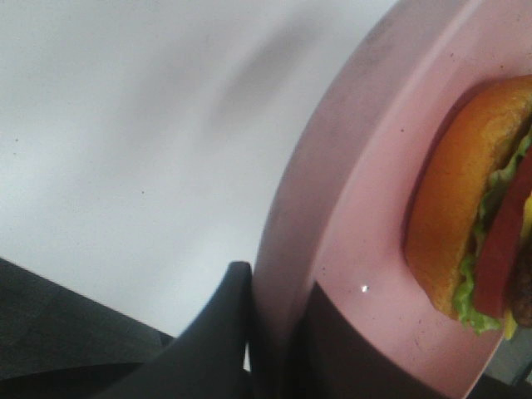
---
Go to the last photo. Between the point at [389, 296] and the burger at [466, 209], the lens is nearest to the burger at [466, 209].
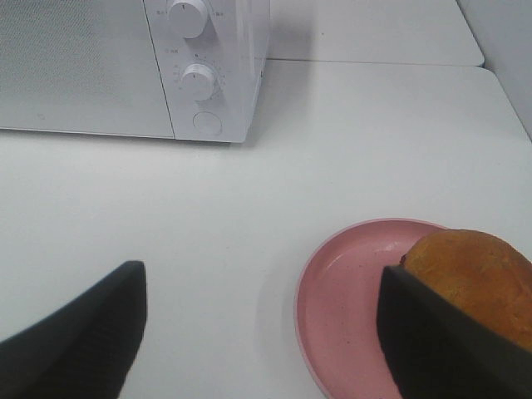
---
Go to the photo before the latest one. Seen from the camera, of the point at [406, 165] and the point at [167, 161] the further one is the point at [167, 161].
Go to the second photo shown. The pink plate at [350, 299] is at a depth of 383 millimetres.
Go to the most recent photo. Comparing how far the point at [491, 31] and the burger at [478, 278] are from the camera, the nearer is the burger at [478, 278].
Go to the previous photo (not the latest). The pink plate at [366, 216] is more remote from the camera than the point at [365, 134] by 67 millimetres.
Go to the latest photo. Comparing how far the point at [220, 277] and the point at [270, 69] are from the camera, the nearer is the point at [220, 277].
